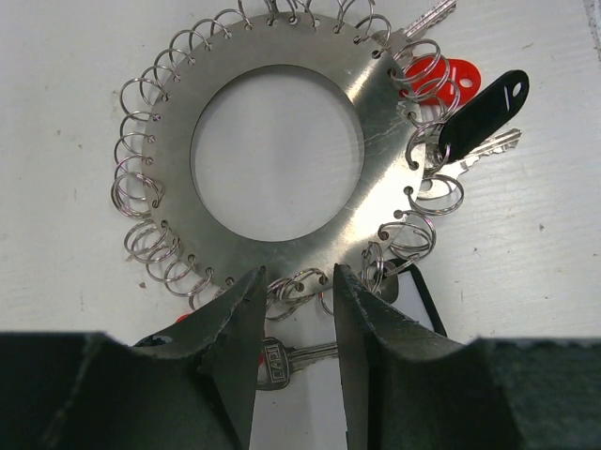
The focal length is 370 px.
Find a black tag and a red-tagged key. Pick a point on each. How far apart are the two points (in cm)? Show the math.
Black tag: pixel (501, 100), depth ≈ 15.7 cm
Red-tagged key: pixel (464, 72), depth ≈ 16.9 cm
Difference across the image ≈ 2.0 cm
Depth difference = 16.9 - 15.7 = 1.2 cm
Distance = √(difference across the image² + depth difference²) = √(2.0² + 1.2²) = 2.3 cm
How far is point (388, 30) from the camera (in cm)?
17.6
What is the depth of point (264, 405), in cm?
17.2
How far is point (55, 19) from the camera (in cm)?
21.2
